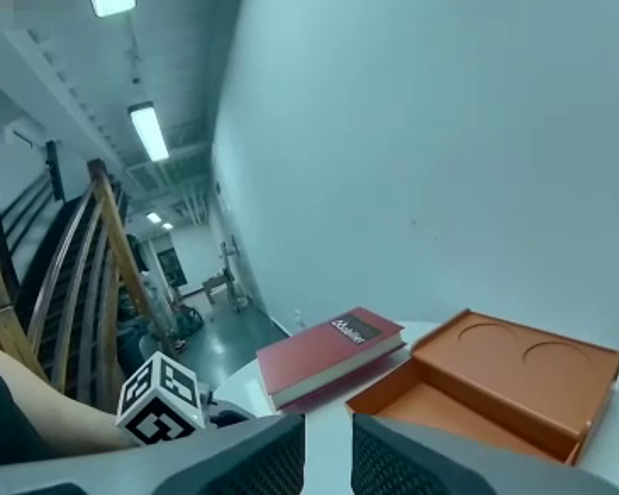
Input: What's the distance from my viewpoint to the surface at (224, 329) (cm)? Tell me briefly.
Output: Maybe 325.8 cm.
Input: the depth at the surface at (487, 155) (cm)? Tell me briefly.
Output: Estimated at 36.5 cm.
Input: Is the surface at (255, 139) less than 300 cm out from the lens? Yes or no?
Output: Yes.
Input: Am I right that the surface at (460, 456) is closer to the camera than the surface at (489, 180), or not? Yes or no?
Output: Yes.
